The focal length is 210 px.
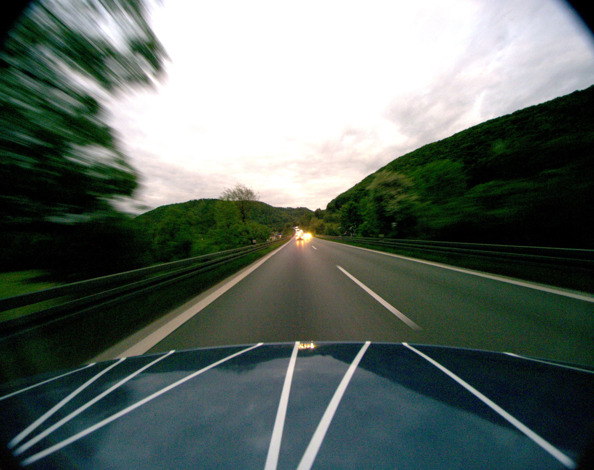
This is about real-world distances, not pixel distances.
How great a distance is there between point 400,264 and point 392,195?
48.7 ft

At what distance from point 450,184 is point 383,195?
1020cm

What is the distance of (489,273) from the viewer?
7077mm

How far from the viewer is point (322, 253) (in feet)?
57.6

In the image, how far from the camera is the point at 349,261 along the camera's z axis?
12.0 meters

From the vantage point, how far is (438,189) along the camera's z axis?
29818 mm

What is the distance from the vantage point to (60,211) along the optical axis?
7.89 m

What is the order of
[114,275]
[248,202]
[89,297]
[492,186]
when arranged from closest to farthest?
[89,297] → [114,275] → [492,186] → [248,202]

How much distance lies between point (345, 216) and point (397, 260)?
41359mm

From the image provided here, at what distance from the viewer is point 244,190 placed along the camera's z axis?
51.4 metres

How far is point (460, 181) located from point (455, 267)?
23.8 metres

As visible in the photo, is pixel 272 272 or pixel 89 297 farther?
pixel 272 272

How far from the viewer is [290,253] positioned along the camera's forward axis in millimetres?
18539

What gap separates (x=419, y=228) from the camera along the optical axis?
16145 mm

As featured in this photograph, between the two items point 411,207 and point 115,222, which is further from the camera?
point 411,207

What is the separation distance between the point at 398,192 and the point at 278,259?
661 inches

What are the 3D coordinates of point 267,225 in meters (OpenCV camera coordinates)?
(-9.82, -3.64, 67.06)

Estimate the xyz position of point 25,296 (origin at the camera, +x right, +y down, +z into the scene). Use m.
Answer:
(-40.33, 8.77, 30.80)

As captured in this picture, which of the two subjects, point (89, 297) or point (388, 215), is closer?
point (89, 297)

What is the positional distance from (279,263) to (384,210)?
16.0 metres

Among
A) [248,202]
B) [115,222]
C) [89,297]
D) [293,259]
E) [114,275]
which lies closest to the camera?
[89,297]

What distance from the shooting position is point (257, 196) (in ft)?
146

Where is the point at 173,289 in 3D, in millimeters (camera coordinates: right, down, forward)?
(-3177, 1311, 5307)
